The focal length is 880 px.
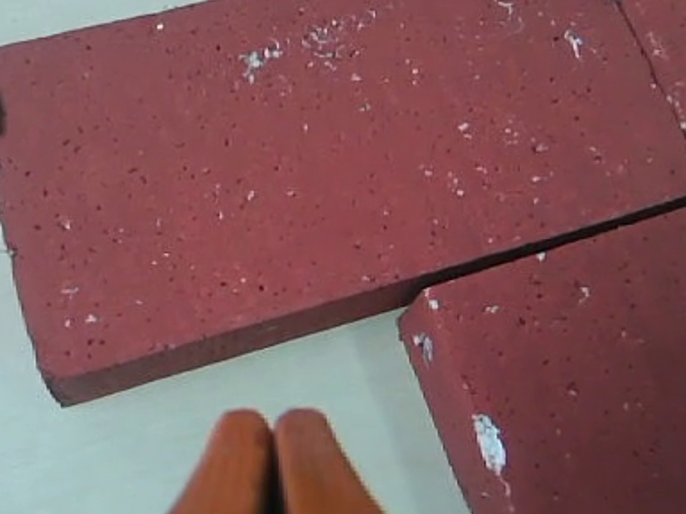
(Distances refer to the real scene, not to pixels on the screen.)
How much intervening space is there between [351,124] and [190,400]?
0.114 meters

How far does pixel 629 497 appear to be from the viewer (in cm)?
28.0

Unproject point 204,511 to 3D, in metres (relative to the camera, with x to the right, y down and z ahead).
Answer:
(-0.014, 0.026, 0.088)

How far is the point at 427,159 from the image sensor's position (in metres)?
0.305

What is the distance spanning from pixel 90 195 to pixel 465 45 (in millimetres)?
144

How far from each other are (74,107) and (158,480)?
132 millimetres

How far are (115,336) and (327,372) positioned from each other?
0.089m

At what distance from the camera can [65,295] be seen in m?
0.271

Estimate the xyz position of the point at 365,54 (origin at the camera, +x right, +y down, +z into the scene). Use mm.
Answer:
(8, -72, 314)

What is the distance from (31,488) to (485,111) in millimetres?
205

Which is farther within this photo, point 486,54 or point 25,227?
point 486,54

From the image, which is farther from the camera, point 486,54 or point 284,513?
point 486,54

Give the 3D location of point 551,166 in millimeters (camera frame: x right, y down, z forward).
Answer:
(71, -31, 312)

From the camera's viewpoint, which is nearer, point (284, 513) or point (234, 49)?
point (284, 513)

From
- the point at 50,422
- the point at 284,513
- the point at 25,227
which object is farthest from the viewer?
the point at 50,422

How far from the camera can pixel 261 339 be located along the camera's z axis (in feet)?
1.004

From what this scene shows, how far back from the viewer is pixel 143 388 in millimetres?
314

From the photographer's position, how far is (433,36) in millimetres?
320

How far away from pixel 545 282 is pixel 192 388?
0.129 m

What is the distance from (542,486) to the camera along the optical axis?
0.277 metres

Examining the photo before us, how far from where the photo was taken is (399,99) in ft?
1.020

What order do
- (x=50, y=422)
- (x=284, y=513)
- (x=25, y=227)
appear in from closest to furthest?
1. (x=284, y=513)
2. (x=25, y=227)
3. (x=50, y=422)

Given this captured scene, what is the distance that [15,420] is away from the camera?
0.994 feet
